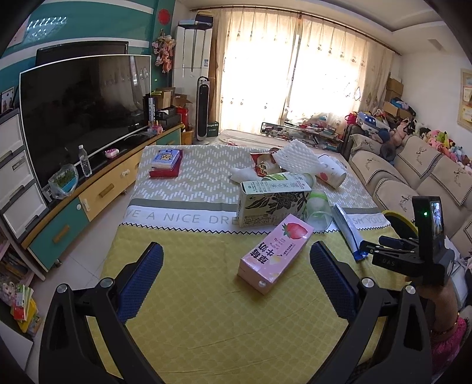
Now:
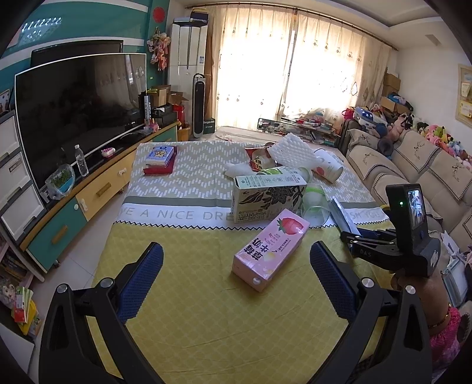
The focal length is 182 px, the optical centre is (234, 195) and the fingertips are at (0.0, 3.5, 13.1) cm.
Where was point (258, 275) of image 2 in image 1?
[264, 278]
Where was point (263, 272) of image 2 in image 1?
[269, 276]
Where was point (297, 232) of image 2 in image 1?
[301, 237]
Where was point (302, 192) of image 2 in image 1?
[306, 197]
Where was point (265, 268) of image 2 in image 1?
[270, 272]
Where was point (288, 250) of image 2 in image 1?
[293, 255]
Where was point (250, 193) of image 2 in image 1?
[256, 199]
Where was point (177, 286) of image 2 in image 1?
[183, 288]
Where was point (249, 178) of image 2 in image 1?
[255, 183]
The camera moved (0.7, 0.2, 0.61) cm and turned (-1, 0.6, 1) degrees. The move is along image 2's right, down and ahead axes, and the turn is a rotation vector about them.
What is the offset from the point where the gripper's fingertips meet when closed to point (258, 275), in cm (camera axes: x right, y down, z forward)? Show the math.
Match in image 1: (264, 278)
Lens distortion: small
Corrected for the turn = (264, 278) rotated by (1, -0.6, -1) degrees = (263, 274)
Disparity in x = 263 − 258 = 5 px, too small to triangulate
Estimated depth ≈ 19.7 cm
Right of the camera ≈ 2.8 cm
Down from the camera ≈ 9.3 cm
From the fingertips = (right, down, depth) − fingertips = (2.8, 9.3, 19.7) − (0.0, 3.5, 13.1) = (2.8, 5.8, 6.6) cm
If I closed now, would that point be between the fingertips? no
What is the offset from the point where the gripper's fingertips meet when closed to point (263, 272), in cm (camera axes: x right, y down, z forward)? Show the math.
Match in image 1: (269, 276)
Lens distortion: small
Corrected for the turn = (269, 276) rotated by (1, -0.6, -1) degrees = (268, 271)
Disparity in x = 268 − 263 = 5 px, too small to triangulate
Estimated depth ≈ 19.9 cm
Right of the camera ≈ 3.4 cm
Down from the camera ≈ 9.1 cm
From the fingertips = (right, down, depth) − fingertips = (3.4, 9.1, 19.9) − (0.0, 3.5, 13.1) = (3.4, 5.6, 6.8) cm
If I closed now, would that point be between the fingertips? no
